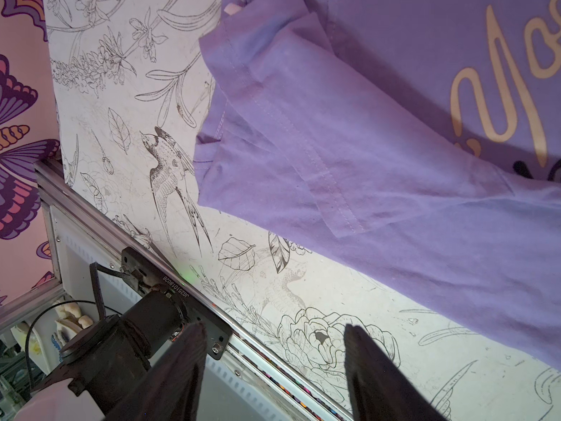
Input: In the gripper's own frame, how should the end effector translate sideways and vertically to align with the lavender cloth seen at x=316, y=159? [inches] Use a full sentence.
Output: To center the lavender cloth seen at x=316, y=159 on the tool axis, the gripper moves 1.3 in right and 1.2 in up.
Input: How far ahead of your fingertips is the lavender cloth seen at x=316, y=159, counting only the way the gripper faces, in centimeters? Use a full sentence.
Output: The forward offset of the lavender cloth seen at x=316, y=159 from the gripper's fingertips along the gripper's axis is 12.3 cm.
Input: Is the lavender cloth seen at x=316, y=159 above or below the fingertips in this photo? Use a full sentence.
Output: In the photo, the lavender cloth seen at x=316, y=159 is above the fingertips.
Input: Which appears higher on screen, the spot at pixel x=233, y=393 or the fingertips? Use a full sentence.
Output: In the camera image, the fingertips appear higher than the spot at pixel x=233, y=393.
